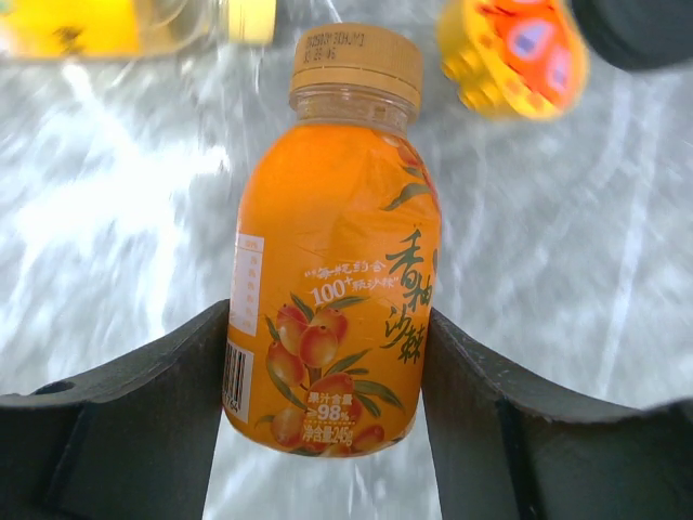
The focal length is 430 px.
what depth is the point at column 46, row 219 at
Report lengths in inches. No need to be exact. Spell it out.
seven inches
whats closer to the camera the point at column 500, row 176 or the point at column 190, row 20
the point at column 190, row 20
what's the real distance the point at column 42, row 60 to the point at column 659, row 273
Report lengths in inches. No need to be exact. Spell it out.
thirteen inches
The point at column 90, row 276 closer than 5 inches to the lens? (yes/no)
no
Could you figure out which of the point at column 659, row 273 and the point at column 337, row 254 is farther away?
the point at column 659, row 273
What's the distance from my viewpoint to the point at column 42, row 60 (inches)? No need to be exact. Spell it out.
seven inches
